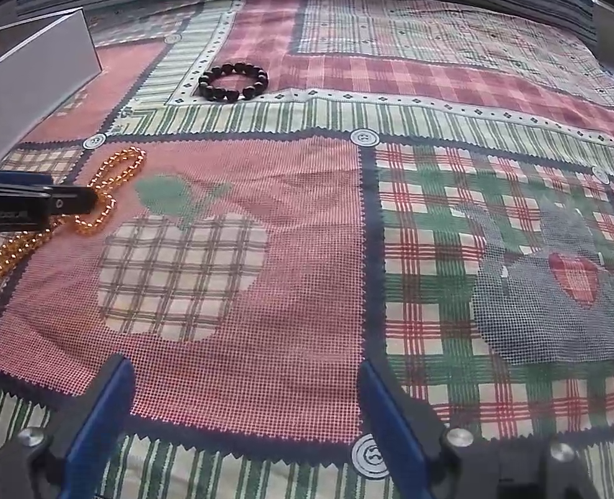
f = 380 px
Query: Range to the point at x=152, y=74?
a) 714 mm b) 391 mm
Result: b
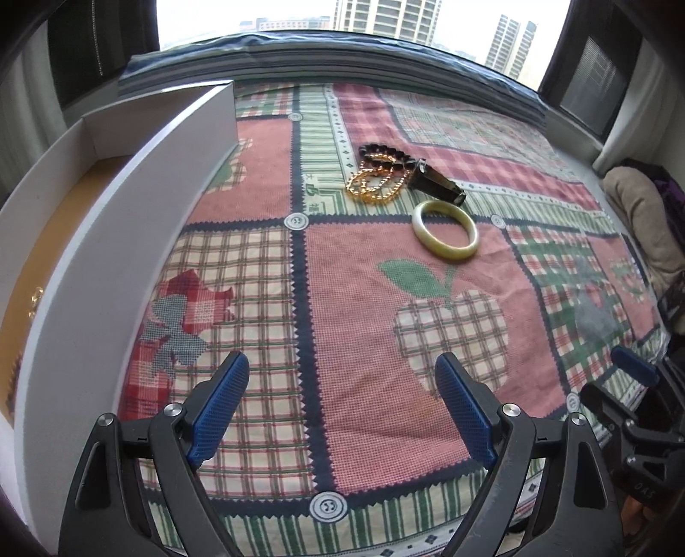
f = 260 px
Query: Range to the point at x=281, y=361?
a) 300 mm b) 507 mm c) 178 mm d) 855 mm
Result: c
